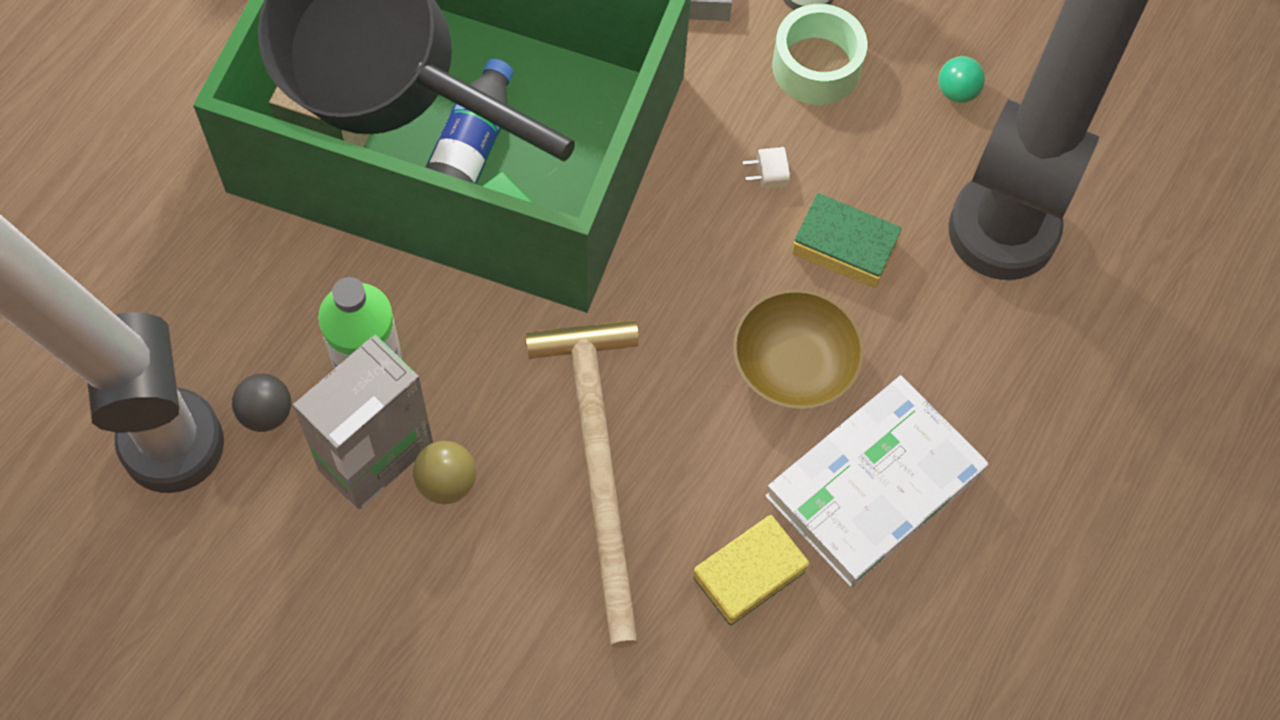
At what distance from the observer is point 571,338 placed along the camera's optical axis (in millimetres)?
1788

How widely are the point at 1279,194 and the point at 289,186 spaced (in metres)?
1.030

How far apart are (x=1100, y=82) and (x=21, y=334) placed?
42.18 inches

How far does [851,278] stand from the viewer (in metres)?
1.848

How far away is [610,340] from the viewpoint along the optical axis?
1.791 meters

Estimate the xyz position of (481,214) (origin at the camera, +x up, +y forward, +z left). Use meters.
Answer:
(0.138, 1.712, 0.150)

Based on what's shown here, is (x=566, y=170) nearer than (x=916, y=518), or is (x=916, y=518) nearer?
(x=916, y=518)

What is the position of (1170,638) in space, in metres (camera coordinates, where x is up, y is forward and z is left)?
(-0.263, 1.707, -0.501)

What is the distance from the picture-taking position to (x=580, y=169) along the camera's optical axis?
1.892 m

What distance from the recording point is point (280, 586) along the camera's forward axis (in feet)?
5.593

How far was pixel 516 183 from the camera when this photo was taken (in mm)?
1883

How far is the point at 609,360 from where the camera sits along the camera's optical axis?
1.808 m

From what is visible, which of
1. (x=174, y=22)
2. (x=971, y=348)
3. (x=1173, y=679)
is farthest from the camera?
(x=174, y=22)

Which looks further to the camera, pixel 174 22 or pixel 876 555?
pixel 174 22

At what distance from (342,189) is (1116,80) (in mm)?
840

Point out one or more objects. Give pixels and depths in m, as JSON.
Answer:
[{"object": "plug", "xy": [771, 168], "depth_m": 1.872}, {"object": "ball", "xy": [961, 79], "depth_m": 1.899}]

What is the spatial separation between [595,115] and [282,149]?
35.3 cm

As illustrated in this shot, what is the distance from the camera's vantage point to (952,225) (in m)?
1.852
